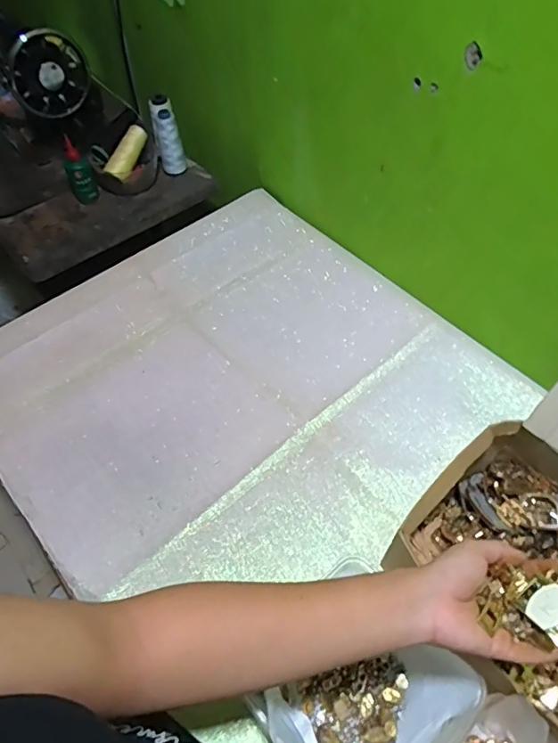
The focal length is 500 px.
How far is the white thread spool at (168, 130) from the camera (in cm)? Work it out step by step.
Edges: (155, 95), (177, 176)
Physical size ≈ 15.5 cm
Size in the image = √((177 − 155)² + (176 − 95)²) = 84 px
Depth = focal length × physical size / size in the image = 500 × 15.5 / 84 = 92.3 cm
